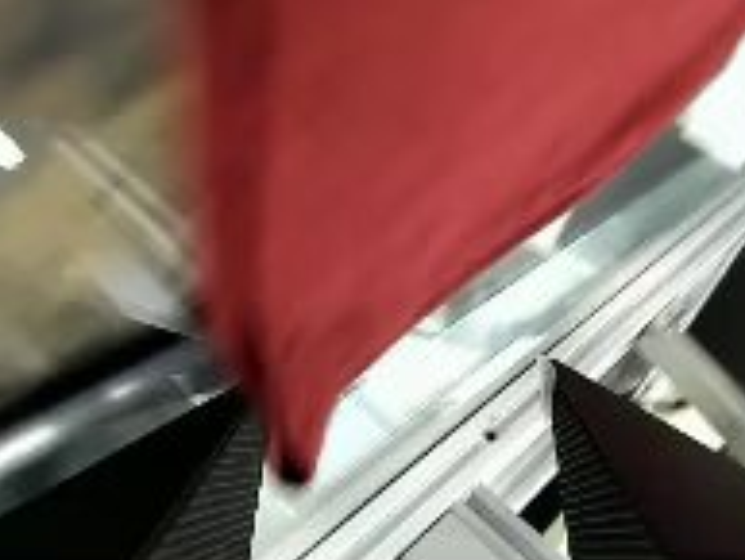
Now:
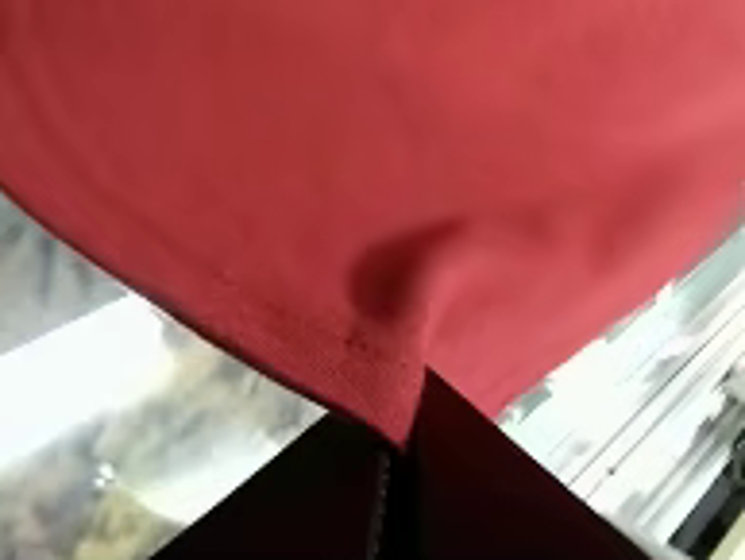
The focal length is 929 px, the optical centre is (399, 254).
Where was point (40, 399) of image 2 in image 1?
out of view
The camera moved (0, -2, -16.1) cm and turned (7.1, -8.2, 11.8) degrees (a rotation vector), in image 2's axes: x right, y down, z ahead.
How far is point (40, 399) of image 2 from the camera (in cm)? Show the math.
Same point in image 1: out of view, so can't triangulate
Depth by eye ≈ 19.3 cm
